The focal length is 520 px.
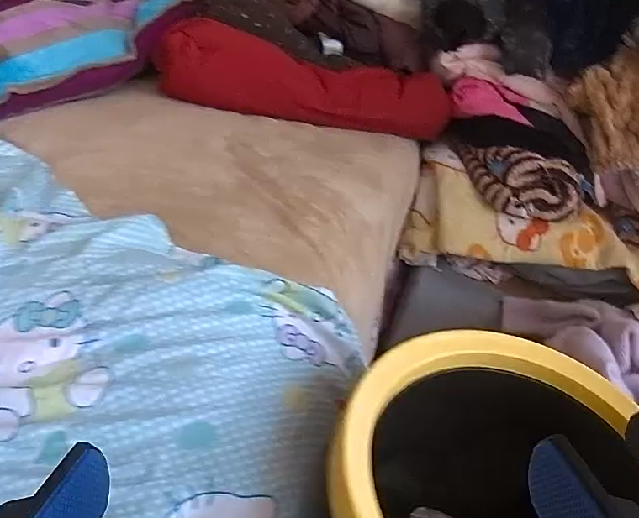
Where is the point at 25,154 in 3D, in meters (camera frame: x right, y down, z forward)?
(-0.354, -0.135, 0.549)

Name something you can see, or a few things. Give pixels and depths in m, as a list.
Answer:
- Hello Kitty blanket [110,363]: 0.299 m

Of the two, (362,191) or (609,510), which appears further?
(362,191)

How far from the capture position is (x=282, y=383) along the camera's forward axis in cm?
32.9

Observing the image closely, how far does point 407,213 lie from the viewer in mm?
913

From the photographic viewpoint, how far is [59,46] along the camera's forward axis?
674mm

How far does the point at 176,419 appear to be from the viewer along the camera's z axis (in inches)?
10.90

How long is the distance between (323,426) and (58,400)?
167 mm

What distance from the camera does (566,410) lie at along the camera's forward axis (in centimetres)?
36.8

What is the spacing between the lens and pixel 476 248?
34.34 inches

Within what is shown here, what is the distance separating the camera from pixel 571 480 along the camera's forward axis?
0.287 feet

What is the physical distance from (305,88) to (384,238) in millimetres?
304

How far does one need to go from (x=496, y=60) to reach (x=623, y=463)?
28.66 inches

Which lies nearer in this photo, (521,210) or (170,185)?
(170,185)

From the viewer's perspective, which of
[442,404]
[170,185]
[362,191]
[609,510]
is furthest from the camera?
[362,191]

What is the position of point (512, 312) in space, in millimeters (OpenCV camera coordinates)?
(334, 88, 849)

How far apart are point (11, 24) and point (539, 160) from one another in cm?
87.6

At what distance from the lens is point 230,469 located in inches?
10.27
